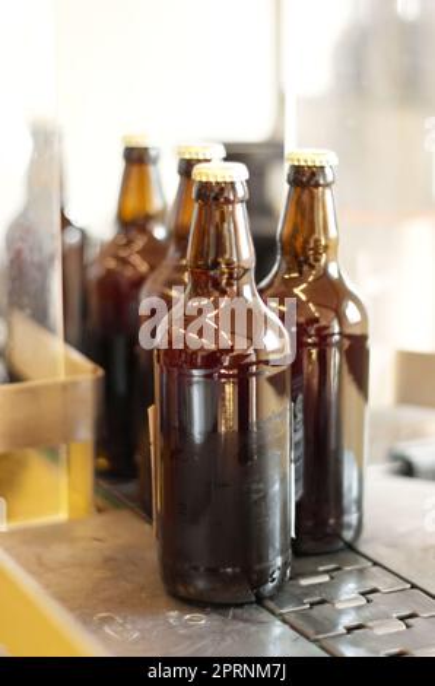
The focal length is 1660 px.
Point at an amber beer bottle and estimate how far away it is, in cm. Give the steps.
Position in the image: (221, 416)
Endpoints: (221, 162), (225, 600)
Size in pixels = √((225 - 221)² + (600 - 162)²) = 438 px
Physical size ≈ 22.5 cm
Depth = focal length × physical size / size in pixels = 1660 × 22.5 / 438 = 85.3 cm
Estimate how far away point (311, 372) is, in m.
0.92
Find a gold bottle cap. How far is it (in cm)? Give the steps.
Position in the image: (221, 172)
Endpoints: (191, 174), (248, 172)
Size in pixels = √((248 - 191)² + (174 - 172)²) = 57 px
Physical size ≈ 2.9 cm
Depth = focal length × physical size / size in pixels = 1660 × 2.9 / 57 = 84.5 cm
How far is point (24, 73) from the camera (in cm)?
99.1
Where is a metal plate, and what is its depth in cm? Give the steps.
Position in the image: (333, 588)
Endpoints: (266, 603), (406, 581)
Size in pixels = √((406 - 266)² + (603 - 581)²) = 142 px
Physical size ≈ 7.6 cm
Depth = focal length × physical size / size in pixels = 1660 × 7.6 / 142 = 88.8 cm
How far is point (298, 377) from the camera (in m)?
0.92
